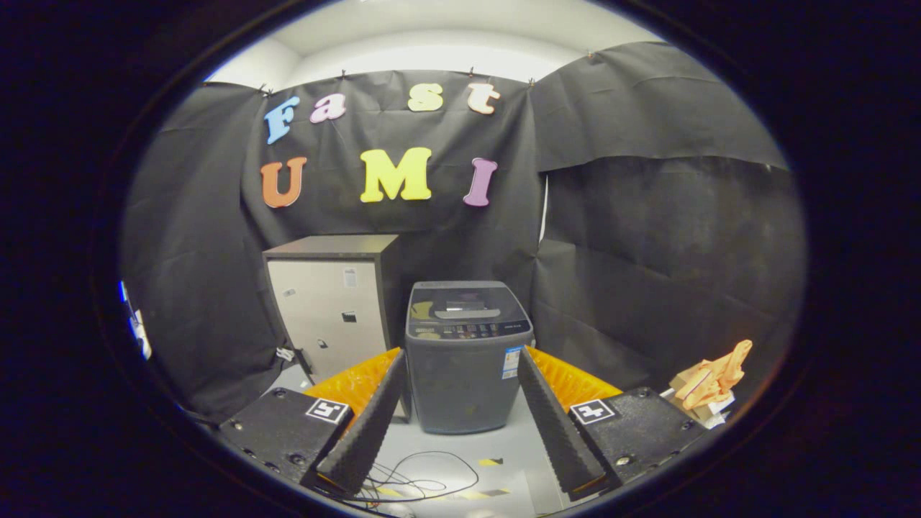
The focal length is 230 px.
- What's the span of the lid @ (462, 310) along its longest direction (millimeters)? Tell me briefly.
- Approximately 400 mm.
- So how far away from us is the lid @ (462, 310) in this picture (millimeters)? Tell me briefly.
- Approximately 843 mm.
